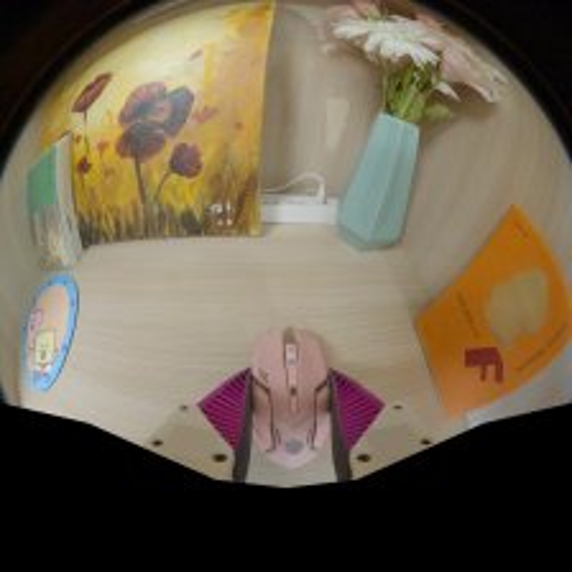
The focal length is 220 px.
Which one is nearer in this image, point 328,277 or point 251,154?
point 251,154

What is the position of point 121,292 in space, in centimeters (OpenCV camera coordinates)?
(-21.5, 0.9, 23.1)

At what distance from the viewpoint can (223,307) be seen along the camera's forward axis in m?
0.235

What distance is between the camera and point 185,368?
0.187 meters

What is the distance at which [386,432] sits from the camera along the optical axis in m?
0.073

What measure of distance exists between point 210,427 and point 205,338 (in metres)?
0.138

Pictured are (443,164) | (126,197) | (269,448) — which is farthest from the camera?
(126,197)

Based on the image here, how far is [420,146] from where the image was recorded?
0.786ft

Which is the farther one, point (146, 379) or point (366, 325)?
point (366, 325)

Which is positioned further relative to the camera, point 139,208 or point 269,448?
point 139,208

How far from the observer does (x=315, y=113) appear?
26.4cm

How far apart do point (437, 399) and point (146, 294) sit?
1.190ft

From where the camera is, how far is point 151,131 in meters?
0.188

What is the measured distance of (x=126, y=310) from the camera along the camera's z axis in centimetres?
21.7

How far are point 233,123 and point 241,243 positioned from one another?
16.3 centimetres

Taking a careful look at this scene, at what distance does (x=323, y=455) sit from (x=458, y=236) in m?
0.280

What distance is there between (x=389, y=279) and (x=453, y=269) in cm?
9.4

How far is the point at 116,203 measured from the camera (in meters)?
0.240

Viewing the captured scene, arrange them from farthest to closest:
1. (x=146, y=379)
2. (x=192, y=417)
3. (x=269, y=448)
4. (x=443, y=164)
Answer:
(x=443, y=164), (x=146, y=379), (x=269, y=448), (x=192, y=417)

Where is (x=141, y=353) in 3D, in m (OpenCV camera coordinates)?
(-0.151, 0.071, 0.188)

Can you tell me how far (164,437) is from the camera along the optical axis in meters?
0.065

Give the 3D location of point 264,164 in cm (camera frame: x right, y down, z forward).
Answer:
(-3.6, -19.4, 32.2)

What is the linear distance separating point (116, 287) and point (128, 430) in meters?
0.187
